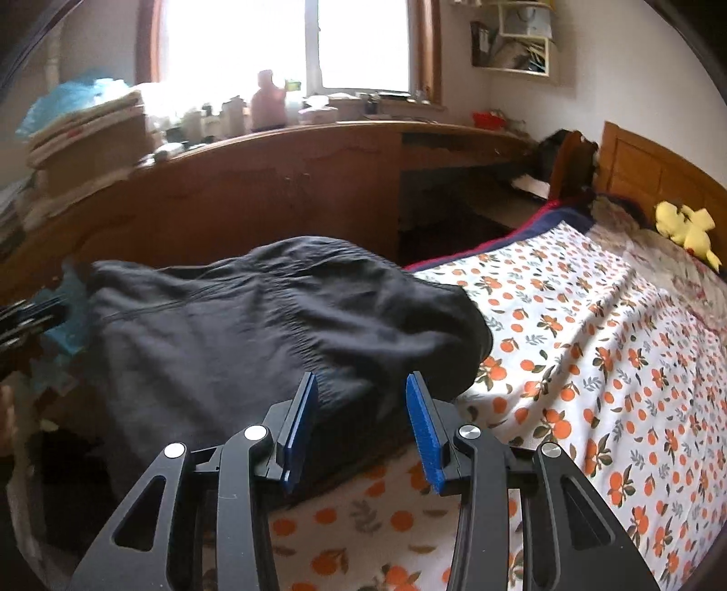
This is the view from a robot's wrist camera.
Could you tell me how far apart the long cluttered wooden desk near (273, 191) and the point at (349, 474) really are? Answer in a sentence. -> As the crow flies, the long cluttered wooden desk near (273, 191) to the point at (349, 474) is 29.1 inches.
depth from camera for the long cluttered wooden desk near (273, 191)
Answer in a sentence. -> The distance from the camera to the long cluttered wooden desk near (273, 191) is 28.3 inches.
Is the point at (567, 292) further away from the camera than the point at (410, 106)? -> No.
